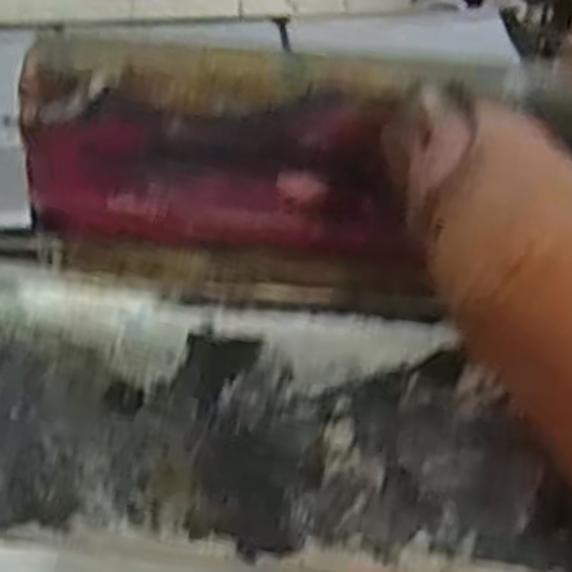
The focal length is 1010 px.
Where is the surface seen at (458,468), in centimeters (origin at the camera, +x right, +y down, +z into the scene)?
(2.2, 2.3, 12.9)

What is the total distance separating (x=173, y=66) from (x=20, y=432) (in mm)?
53

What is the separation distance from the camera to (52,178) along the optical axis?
0.15 meters

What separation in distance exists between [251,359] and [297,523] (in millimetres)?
22

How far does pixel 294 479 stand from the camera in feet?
0.42

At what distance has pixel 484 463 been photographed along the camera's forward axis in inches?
5.06

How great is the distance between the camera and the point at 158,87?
0.14 m

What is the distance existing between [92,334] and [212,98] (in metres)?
0.04

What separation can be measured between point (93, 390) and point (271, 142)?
0.04 meters

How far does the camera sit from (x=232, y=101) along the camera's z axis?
137mm

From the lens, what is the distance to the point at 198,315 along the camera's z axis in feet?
0.43

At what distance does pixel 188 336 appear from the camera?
130 millimetres

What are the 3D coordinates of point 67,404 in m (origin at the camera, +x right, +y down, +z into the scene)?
(-0.028, 0.015, 0.129)

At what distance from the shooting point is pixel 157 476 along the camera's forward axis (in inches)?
5.10

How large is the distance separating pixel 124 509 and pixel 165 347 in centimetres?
2.2

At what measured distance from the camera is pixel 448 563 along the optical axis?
129 mm

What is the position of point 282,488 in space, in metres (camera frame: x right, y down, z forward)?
(0.000, 0.026, 0.129)

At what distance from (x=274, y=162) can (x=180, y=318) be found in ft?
0.09
